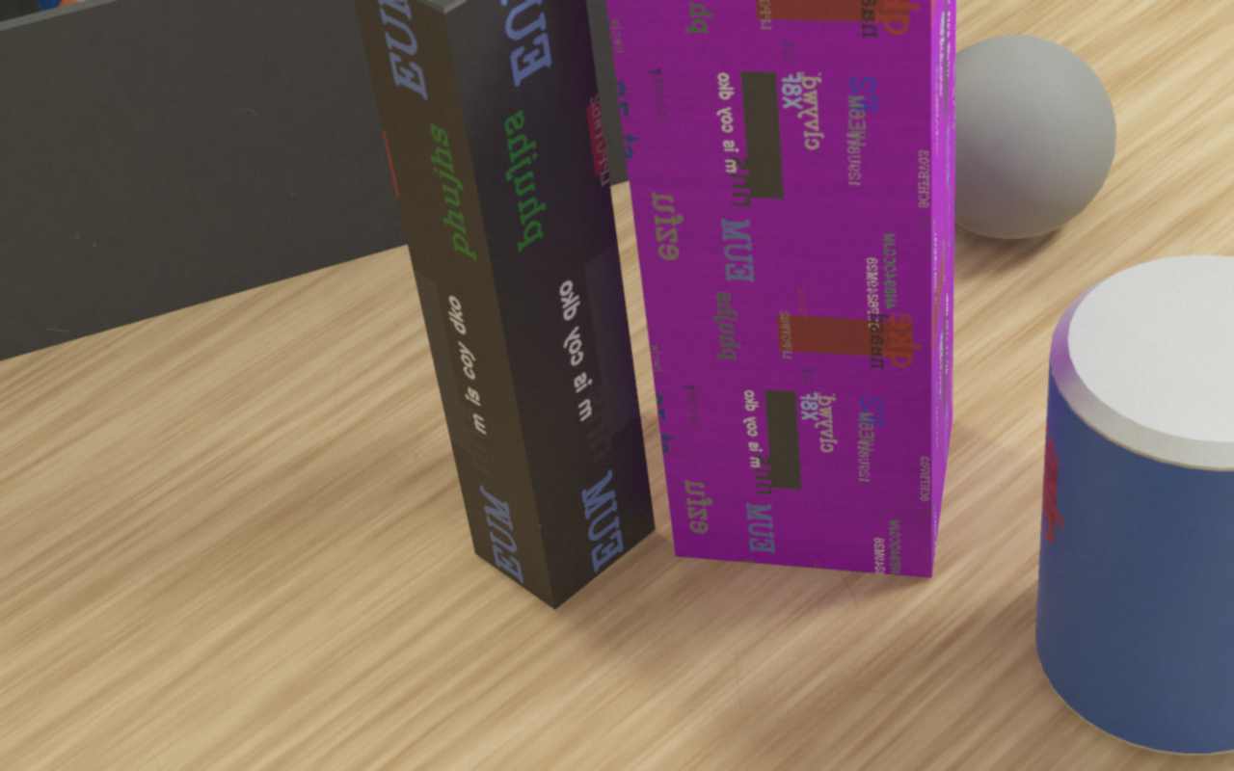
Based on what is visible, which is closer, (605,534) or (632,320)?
(605,534)

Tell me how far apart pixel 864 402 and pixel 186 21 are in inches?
9.98

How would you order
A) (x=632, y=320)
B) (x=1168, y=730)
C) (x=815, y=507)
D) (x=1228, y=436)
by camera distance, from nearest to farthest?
(x=1228, y=436)
(x=1168, y=730)
(x=815, y=507)
(x=632, y=320)

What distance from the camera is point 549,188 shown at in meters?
0.496

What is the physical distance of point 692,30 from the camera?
464mm

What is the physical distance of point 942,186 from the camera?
0.514 metres

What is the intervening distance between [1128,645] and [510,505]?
0.559 feet

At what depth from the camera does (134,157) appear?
657 mm

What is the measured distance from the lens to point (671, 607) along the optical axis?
573 mm

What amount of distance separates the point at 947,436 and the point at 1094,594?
0.113m

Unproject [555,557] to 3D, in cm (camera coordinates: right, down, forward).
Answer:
(-1.7, 4.8, 56.5)

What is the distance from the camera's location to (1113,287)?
488 mm

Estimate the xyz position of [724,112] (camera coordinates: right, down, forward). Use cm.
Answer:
(2.5, -6.4, 47.8)

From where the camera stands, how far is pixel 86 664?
580mm

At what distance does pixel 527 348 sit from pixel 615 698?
0.338 ft

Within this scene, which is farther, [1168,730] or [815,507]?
[815,507]

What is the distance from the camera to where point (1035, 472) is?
59.8cm

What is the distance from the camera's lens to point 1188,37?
0.759 m

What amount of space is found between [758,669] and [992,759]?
6.9 cm

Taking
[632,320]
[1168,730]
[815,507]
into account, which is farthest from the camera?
[632,320]

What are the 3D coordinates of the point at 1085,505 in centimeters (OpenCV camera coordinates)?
(11.0, 2.8, 47.7)

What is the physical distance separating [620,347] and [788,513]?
68 mm
